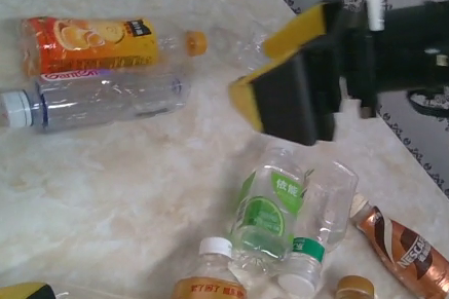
**Estimate depth: the white cap at (15, 103). Tell me briefly.**
The white cap at (15, 103) has a depth from the camera of 34.5 centimeters.

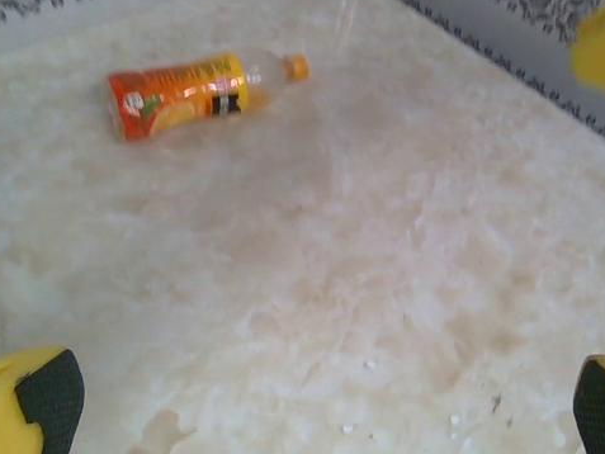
**Estimate depth: the bottle. Tell me briefly.**
The bottle has a depth from the camera of 47.7 centimeters.

